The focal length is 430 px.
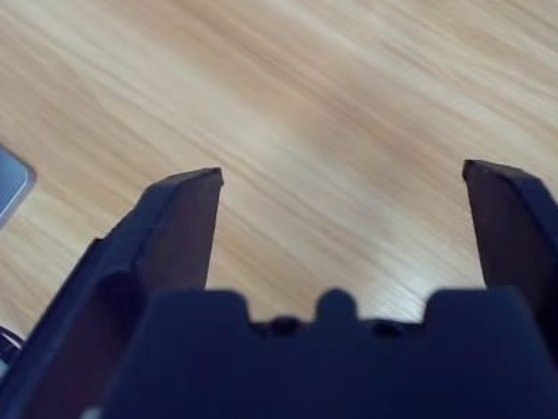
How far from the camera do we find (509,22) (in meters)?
0.31

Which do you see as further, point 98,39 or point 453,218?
point 98,39

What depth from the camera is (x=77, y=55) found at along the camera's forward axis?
0.37m

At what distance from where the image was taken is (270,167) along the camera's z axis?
332 millimetres

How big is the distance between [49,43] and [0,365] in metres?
0.25

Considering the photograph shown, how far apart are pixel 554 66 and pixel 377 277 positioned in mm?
212

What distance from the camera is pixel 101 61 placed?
1.194ft

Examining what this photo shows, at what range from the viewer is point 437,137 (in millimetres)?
312

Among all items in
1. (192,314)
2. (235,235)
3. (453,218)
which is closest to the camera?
(192,314)

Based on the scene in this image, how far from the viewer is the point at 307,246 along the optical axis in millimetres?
321

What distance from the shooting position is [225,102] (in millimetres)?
343

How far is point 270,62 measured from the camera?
1.115 ft

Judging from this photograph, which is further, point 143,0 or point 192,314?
point 143,0

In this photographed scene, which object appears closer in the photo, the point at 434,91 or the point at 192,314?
the point at 192,314

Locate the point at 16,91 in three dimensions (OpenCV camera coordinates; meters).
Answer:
(-0.213, -0.097, 0.374)

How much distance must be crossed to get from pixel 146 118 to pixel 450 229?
251 mm

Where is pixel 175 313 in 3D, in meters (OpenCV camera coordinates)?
(-0.015, 0.016, 0.068)

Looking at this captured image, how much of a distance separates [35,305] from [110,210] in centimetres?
9.0

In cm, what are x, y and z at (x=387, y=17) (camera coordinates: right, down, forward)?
(8.6, -15.3, 32.7)

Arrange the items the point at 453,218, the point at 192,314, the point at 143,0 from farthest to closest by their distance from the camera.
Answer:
1. the point at 143,0
2. the point at 453,218
3. the point at 192,314

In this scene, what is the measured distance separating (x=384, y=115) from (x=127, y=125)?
0.20m

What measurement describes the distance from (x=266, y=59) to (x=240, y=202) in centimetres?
11.6

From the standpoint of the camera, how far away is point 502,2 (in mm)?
312
